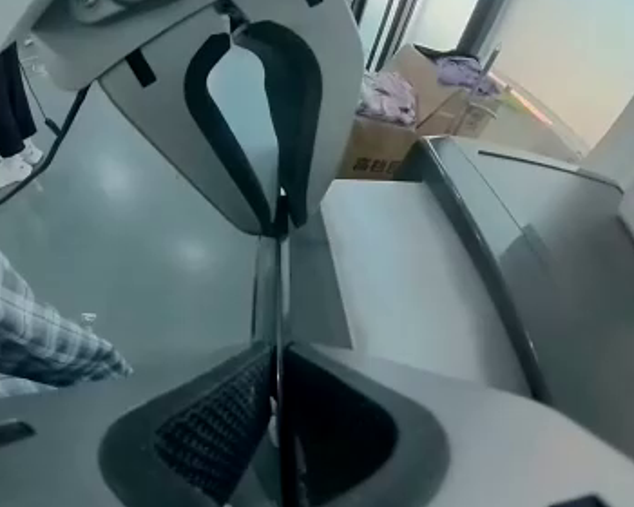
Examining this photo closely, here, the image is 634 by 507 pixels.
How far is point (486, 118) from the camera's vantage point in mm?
970

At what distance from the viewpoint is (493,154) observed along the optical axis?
23.1cm

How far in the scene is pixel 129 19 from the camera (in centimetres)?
5.8

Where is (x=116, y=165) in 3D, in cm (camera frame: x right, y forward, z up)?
(-98.1, 108.3, 41.2)

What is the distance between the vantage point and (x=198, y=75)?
0.09 m

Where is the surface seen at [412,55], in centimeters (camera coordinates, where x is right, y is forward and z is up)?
(48.3, 108.5, 92.9)

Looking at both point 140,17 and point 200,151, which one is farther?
point 200,151

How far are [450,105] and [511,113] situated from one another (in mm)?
433

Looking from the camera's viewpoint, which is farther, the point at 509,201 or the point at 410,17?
the point at 410,17

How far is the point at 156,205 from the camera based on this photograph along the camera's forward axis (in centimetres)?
104.0

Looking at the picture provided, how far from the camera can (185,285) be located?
2.958 feet

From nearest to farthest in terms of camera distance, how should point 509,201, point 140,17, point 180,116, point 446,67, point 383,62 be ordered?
point 140,17, point 180,116, point 509,201, point 446,67, point 383,62

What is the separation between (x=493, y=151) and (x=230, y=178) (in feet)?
0.83

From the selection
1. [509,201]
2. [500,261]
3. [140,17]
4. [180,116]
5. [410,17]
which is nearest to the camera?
[140,17]

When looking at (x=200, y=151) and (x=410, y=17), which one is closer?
(x=200, y=151)

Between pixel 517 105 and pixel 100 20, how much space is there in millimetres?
1552

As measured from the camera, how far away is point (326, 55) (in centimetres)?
9.1

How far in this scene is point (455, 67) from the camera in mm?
920

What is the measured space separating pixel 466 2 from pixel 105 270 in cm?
231.4

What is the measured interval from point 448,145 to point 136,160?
1.41 m

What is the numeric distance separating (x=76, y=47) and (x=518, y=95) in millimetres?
1584

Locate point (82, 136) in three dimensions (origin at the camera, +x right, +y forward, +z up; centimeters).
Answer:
(-129.8, 110.2, 61.9)

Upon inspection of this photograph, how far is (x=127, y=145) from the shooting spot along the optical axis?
1156mm
